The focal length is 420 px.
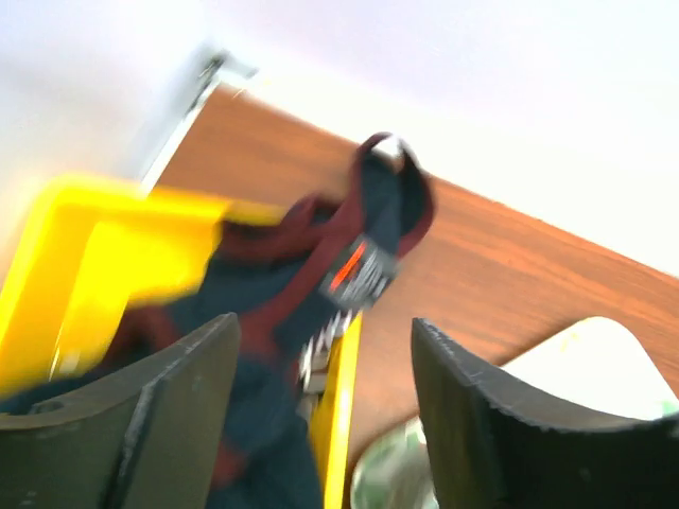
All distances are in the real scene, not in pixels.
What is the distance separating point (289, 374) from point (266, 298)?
2.10 inches

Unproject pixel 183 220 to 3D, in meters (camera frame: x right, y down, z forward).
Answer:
(-0.129, -0.030, 0.326)

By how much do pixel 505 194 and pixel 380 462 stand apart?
295mm

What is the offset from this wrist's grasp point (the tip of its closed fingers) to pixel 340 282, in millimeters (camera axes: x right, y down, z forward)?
(4, -8, 130)

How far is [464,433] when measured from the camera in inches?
3.36

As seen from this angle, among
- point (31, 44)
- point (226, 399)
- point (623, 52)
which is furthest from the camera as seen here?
point (623, 52)

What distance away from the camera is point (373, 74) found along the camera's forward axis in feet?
1.275

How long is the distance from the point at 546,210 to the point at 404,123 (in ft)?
0.588

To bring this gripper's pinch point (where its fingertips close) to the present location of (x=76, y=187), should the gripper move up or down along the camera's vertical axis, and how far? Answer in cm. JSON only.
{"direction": "up", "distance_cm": 7.8}

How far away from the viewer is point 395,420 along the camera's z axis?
350mm

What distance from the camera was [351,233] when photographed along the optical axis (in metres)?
0.287

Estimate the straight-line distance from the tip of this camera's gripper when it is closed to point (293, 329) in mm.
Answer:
136

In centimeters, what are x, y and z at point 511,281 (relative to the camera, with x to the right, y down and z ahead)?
(16.4, 2.3, 40.8)

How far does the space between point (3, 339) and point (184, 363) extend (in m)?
0.256

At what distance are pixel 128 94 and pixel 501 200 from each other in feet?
1.220

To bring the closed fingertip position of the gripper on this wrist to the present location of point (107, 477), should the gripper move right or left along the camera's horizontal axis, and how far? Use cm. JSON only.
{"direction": "left", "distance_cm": 3.0}

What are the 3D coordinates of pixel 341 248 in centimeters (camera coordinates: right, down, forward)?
(-0.3, -0.6, 28.0)

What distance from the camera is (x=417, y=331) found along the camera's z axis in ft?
0.449

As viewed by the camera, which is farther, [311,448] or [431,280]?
[431,280]

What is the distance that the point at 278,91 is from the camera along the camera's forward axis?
1.456 ft

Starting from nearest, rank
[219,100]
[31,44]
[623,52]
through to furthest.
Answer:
[31,44]
[623,52]
[219,100]

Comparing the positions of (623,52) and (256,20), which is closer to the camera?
(623,52)

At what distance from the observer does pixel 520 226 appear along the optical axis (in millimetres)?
429

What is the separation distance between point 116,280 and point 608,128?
44.1 cm

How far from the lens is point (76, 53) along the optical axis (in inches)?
11.14

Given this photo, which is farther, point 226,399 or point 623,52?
point 623,52

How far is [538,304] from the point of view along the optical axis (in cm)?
40.4
